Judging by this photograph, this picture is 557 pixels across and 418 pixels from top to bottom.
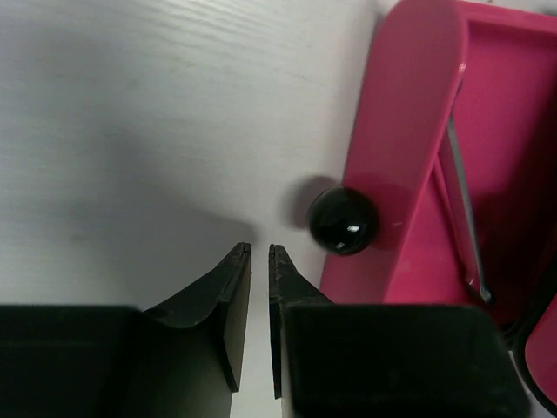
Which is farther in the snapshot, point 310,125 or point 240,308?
point 310,125

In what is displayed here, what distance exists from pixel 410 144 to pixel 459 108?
2.66 inches

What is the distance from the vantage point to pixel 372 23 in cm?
13.7

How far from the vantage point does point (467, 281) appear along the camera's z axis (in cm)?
21.9

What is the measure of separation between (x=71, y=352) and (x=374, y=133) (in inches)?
5.46

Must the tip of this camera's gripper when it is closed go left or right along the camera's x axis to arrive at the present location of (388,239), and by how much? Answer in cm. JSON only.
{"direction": "right", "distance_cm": 5.4}

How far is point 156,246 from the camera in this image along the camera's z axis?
0.479ft

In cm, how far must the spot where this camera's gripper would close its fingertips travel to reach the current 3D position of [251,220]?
1.7

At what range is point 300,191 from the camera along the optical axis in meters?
0.163

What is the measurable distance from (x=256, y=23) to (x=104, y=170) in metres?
0.076

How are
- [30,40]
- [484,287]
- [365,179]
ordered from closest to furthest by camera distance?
[30,40], [365,179], [484,287]

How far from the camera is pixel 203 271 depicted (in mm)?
162

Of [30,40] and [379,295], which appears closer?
[30,40]

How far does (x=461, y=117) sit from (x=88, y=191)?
0.581 feet

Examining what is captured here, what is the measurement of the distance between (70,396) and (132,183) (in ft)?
0.360

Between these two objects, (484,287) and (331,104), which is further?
(484,287)

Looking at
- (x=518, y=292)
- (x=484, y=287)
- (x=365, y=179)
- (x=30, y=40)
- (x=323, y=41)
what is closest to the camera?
(x=30, y=40)

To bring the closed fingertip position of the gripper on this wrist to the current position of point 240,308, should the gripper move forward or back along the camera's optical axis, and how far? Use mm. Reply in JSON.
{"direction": "back", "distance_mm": 33}

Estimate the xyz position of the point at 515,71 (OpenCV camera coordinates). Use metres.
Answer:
(0.124, -0.071, 0.171)

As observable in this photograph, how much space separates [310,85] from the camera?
0.140 metres

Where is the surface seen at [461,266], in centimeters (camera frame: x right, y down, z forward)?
(12.6, 3.6, 22.5)

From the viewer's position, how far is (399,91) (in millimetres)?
130

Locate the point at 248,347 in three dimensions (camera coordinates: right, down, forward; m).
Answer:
(-0.014, 0.079, 0.201)

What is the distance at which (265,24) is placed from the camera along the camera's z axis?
122 mm

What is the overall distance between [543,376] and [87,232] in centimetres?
24.0

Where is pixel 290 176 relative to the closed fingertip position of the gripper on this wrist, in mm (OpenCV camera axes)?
(14, -33, 7)

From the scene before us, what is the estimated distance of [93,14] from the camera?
0.332ft
